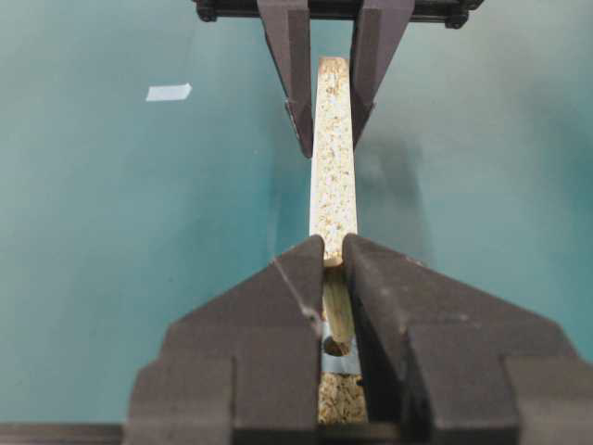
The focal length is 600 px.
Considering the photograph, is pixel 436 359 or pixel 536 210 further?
pixel 536 210

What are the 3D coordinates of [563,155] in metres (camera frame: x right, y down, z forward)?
(0.138, -0.038, 0.307)

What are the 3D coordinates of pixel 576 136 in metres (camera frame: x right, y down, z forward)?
(0.150, -0.050, 0.318)

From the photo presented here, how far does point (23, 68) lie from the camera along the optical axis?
1.334ft

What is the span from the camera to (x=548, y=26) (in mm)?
420

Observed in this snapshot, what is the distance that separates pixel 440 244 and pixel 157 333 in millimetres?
125

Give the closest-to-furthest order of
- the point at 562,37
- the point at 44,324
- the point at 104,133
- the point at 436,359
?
the point at 436,359, the point at 44,324, the point at 104,133, the point at 562,37

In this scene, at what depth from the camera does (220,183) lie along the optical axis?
30.1 centimetres

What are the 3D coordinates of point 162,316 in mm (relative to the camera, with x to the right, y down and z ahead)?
(-51, 34, 239)

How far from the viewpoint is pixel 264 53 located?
40.8cm

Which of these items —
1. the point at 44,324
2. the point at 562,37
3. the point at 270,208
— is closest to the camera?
the point at 44,324

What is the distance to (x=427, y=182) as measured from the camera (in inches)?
11.63

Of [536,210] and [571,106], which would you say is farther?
[571,106]

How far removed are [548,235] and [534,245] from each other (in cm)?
1.0

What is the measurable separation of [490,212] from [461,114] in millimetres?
86

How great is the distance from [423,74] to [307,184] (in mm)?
132

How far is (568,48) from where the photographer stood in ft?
1.296

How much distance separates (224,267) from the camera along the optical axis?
10.12 inches

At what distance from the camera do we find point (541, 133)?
0.323 m

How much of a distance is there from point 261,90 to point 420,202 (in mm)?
137

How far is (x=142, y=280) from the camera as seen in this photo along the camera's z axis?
0.254 meters

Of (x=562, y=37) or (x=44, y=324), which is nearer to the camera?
(x=44, y=324)

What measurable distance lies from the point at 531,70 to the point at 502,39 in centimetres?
4.6
